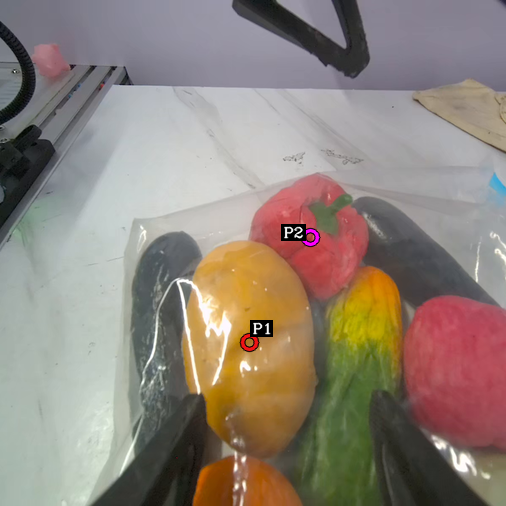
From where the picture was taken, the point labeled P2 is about 15.0 cm away.
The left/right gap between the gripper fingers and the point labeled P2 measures 1.5 cm to the right.
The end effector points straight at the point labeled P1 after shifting 1.3 cm to the left and 0.4 cm up.
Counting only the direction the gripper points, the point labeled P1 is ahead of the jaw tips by 2.3 cm.
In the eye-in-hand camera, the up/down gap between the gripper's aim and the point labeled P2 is 2.4 cm up.
